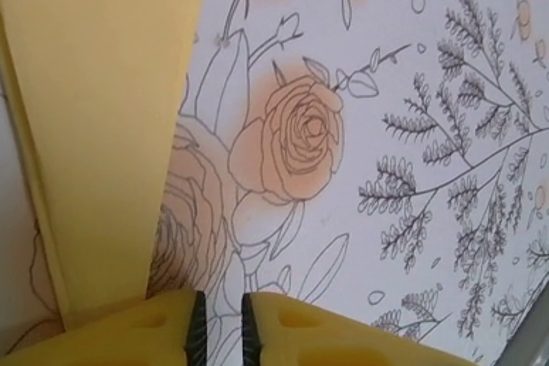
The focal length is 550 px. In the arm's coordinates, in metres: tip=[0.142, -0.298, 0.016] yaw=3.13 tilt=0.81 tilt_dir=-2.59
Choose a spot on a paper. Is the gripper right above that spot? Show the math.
Paper: at (95, 27)
Going straight down, the gripper lands at: (198, 303)
Offset right in the picture ~ -0.021 m
Offset up in the picture ~ 0.048 m
Picture right, in the arm's axes = (cos(yaw), sin(yaw)) = (cos(3.13), sin(3.13)) = (-1.000, 0.012)
Picture up, in the arm's axes = (-sin(yaw), cos(yaw)) = (-0.012, -1.000)
Move = offset right * picture right + offset up * picture up = -0.021 * (-1.000, 0.012) + 0.048 * (-0.012, -1.000) = (0.020, -0.048) m
Target = tip + move = (0.142, -0.298) + (0.020, -0.048) = (0.162, -0.346) m
Distance to move = sqrt(0.020**2 + (-0.048)**2) = 0.052 m
Lined up (within 0.02 m)? 0.052 >= 0.02, so no
